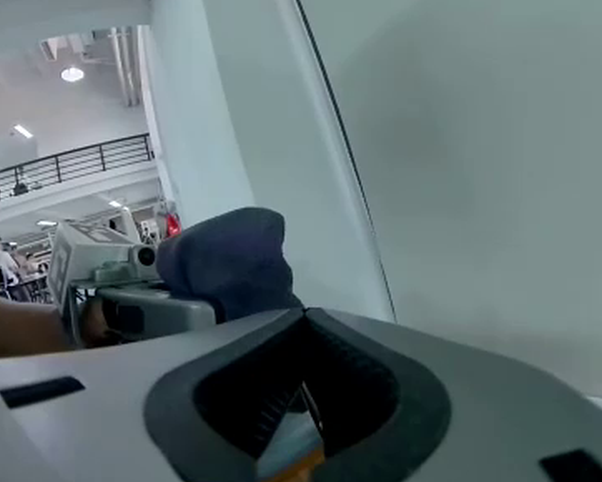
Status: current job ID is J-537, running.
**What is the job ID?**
J-537

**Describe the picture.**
A grey and black gripper is in front of large pale panels, with a dark blue object and a handheld device to the left and a railed upper level in the background.

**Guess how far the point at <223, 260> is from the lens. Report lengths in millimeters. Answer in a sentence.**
The point at <223, 260> appears at a camera distance of 164 mm.

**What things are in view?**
Gripper, dark blue object, white panels, railing, ceiling lights

